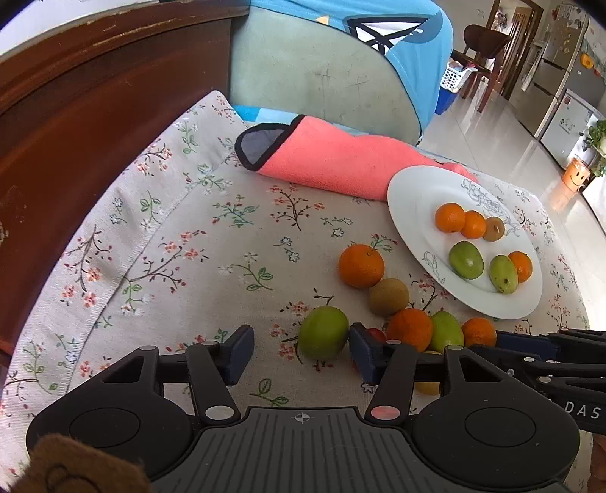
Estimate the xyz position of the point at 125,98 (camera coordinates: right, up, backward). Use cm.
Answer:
(-15.2, 14.0, -17.6)

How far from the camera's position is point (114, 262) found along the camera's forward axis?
180mm

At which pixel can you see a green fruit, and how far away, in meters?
(324,333), 0.159 meters

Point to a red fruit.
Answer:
(377,334)

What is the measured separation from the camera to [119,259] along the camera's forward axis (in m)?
0.184

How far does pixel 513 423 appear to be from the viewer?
4.4 cm

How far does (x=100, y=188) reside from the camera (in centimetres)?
18.8

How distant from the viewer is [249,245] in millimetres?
217

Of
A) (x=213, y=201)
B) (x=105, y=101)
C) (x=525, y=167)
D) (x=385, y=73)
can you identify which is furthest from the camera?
(x=525, y=167)

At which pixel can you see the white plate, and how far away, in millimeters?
(413,197), 275 millimeters

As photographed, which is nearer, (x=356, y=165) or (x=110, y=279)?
(x=110, y=279)

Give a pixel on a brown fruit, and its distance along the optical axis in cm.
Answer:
(388,296), 18.4 cm

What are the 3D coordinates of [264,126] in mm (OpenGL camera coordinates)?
(-45, 156, -298)

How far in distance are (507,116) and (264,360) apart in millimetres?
3543

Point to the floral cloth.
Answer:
[212,242]

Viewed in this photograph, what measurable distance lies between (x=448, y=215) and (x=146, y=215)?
0.274 m

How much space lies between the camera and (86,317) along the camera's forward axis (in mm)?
154

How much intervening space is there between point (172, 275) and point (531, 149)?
109.29 inches

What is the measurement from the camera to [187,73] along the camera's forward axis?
9.83 inches

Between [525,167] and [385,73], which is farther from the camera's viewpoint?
[525,167]

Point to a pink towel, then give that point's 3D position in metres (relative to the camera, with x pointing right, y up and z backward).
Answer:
(333,159), at (0.030, 0.102, -0.268)

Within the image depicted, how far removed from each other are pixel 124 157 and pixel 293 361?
0.225 m

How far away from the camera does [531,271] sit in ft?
0.719
